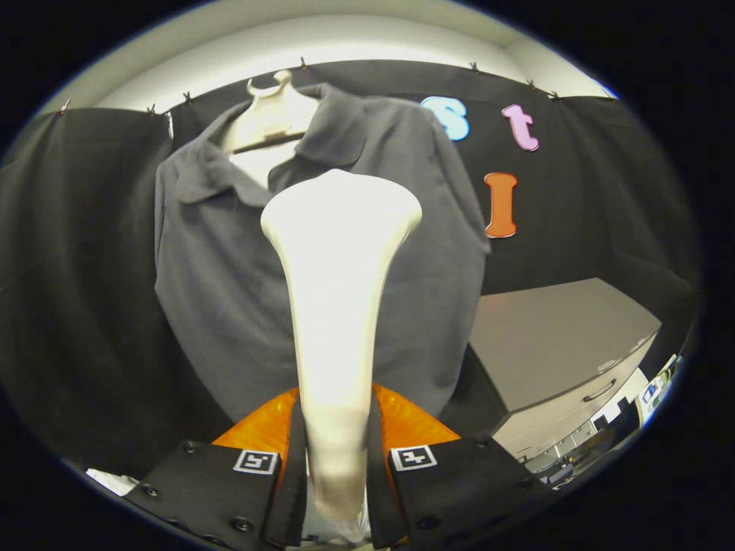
- Tell me if the point at [487, 369] is nearer to the camera than 44 cm. True or false?
= true
- So how far away from us is the grey collared shirt @ [220, 284] in this picture? (Unit: cm) A rough figure will do. Number only.
= 22
- Estimate the distance between the camera and the point at [311, 340]. (Unit: cm) A rough figure will do. Number only.
= 10
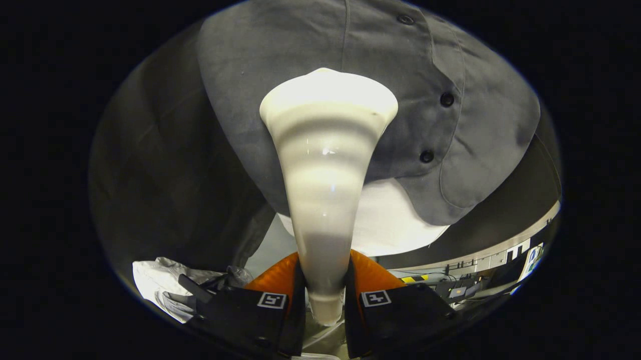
- Tell me if the point at [314, 168] is nearer to the camera than 4.9 cm. True or false?
= false
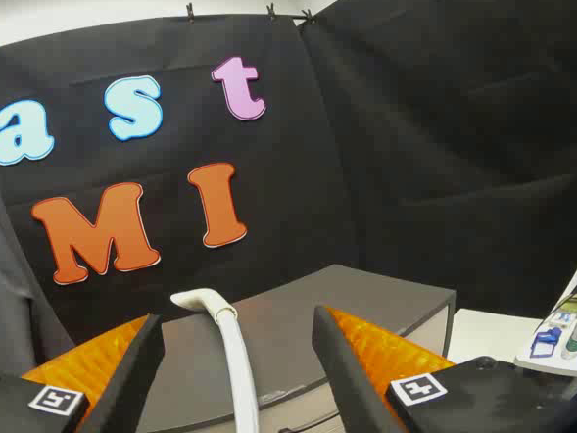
- Tell me if the point at [85, 376] is nearer to the camera than 4 cm. True or false?
= false
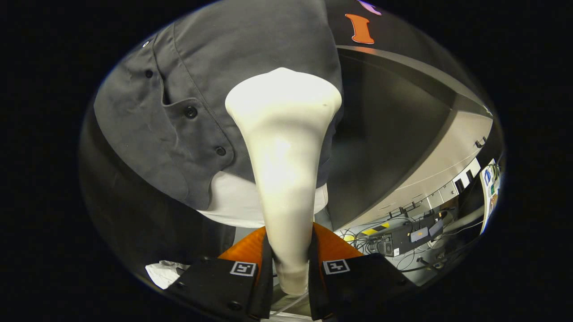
- Tell me if the dark grey buttoned shirt @ [215, 80] is nearer to the camera than 23 cm. True or false?
= true
